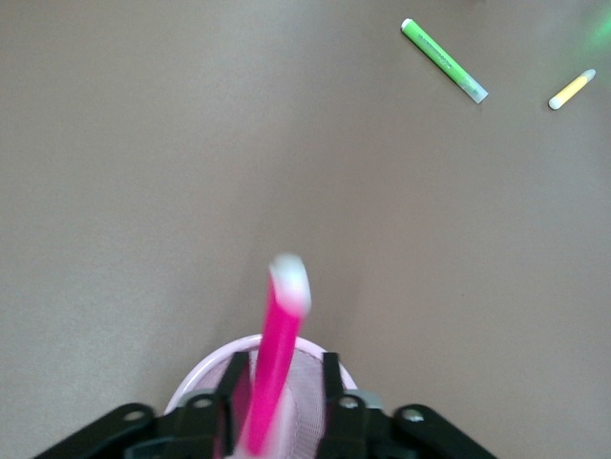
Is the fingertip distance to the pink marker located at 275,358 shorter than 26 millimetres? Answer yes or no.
yes
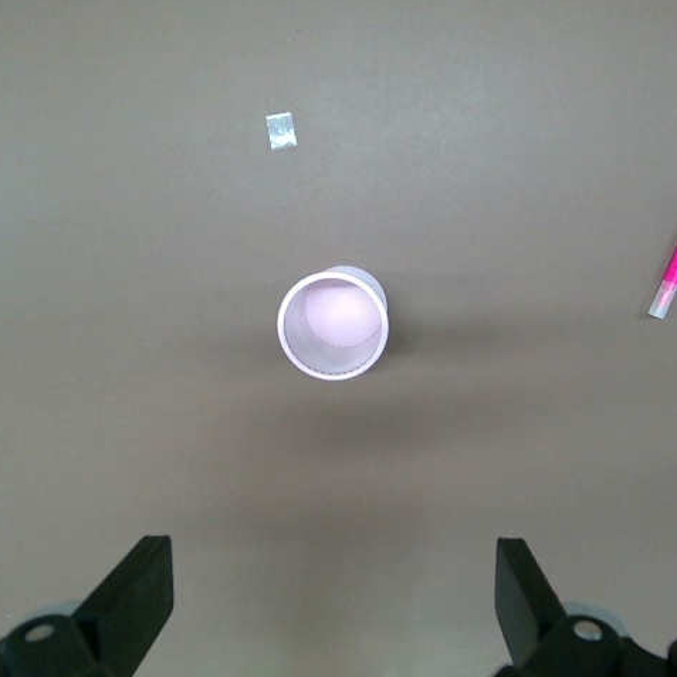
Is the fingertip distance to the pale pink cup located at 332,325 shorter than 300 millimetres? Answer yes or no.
no
